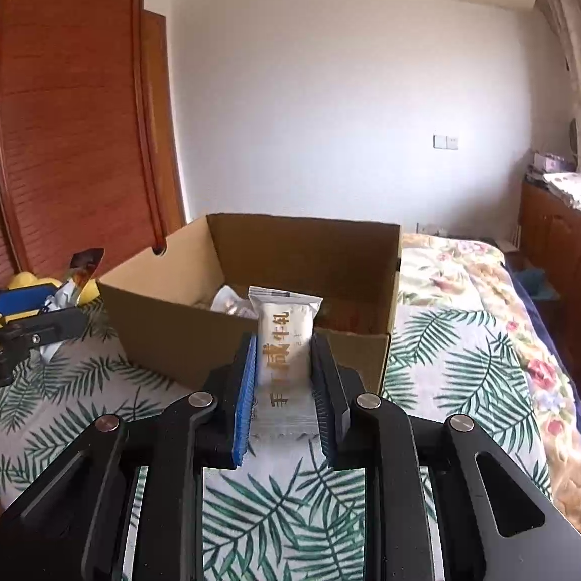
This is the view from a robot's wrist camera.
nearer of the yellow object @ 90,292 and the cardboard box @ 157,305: the cardboard box
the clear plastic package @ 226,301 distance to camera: 0.414 m
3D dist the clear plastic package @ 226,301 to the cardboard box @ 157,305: 0.161 m
